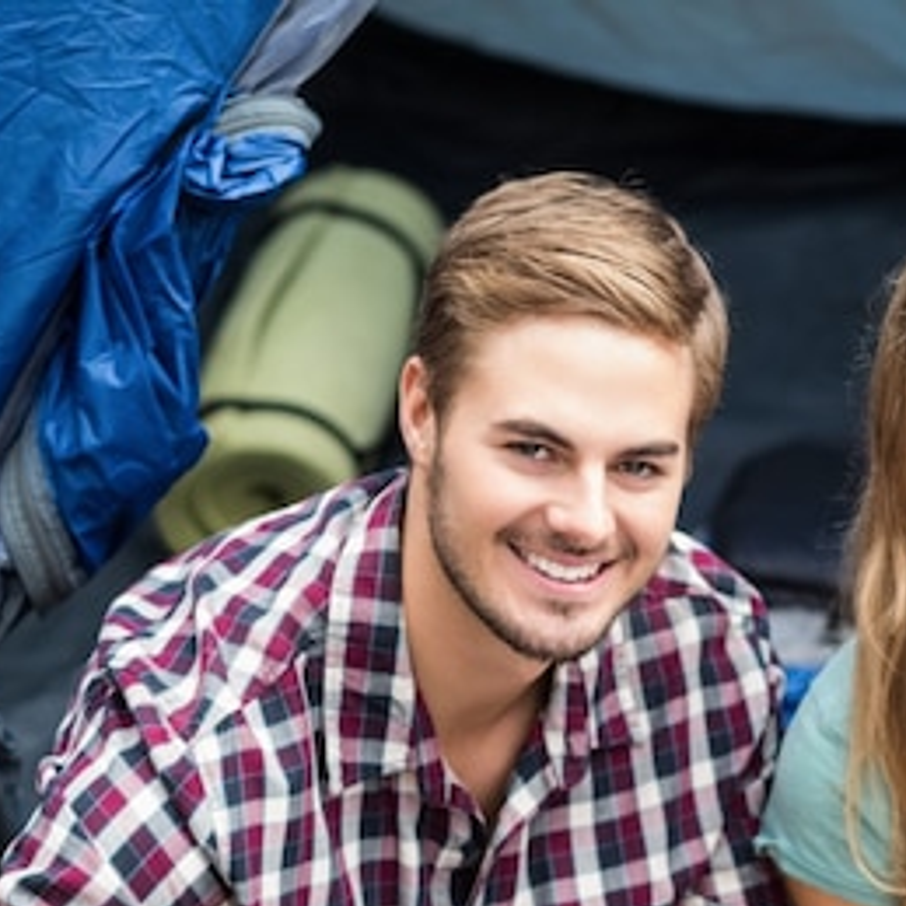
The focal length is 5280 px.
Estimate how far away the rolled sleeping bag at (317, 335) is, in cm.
381.5
